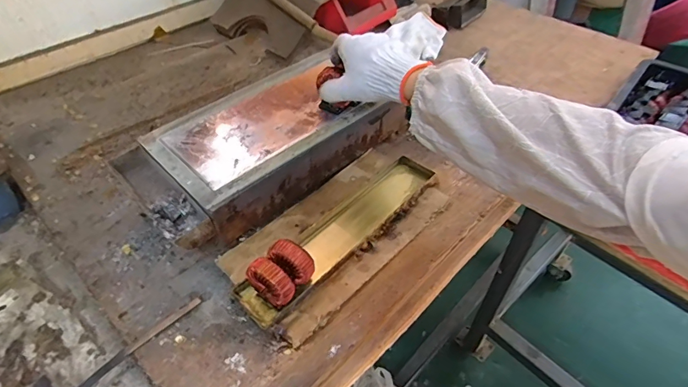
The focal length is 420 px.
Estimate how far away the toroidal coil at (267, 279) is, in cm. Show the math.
Edge pixels: (251, 262), (290, 301)
Physical size ~ 5.7 cm
Size in the image = sqrt((290 - 251)**2 + (301 - 262)**2) = 55 px
Distance from the camera = focal length * physical size / size in the image = 420 * 5.7 / 55 = 43.5 cm
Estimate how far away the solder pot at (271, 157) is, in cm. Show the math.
Edge pixels: (203, 211), (396, 104)
Physical size ~ 31.0 cm
Size in the image = sqrt((396 - 203)**2 + (211 - 104)**2) = 221 px
Distance from the camera = focal length * physical size / size in the image = 420 * 31.0 / 221 = 58.9 cm
